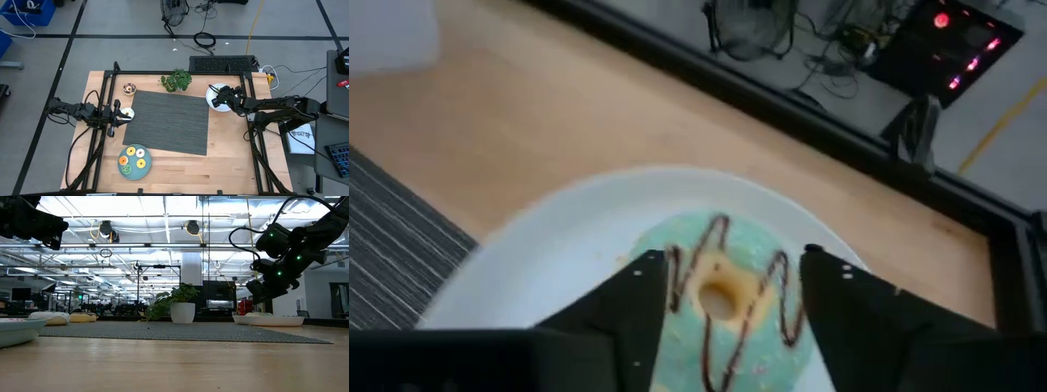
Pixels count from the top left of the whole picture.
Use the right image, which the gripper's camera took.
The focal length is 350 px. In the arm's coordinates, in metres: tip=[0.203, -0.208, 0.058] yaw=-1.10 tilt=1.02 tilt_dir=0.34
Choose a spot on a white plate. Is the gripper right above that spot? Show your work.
White plate: pixel (557, 245)
Where the gripper would land: (705, 304)
Offset right in the picture ≈ -0.064 m
Offset up in the picture ≈ 0.025 m
Picture right, in the arm's axes = (cos(yaw), sin(yaw)) = (cos(-1.10), sin(-1.10)) = (0.454, -0.891)
Picture up, in the arm's axes = (-sin(yaw), cos(yaw)) = (0.891, 0.454)
Move = offset right · picture right + offset up · picture up = -0.064 · (0.454, -0.891) + 0.025 · (0.891, 0.454) = (-0.007, 0.068) m
Goal = tip + move = (0.203, -0.208) + (-0.007, 0.068) = (0.196, -0.140) m
Length of the move = √((-0.007)² + 0.068²) = 0.068 m
Lined up (within 0.02 m)? 0.068 ≥ 0.02, so no
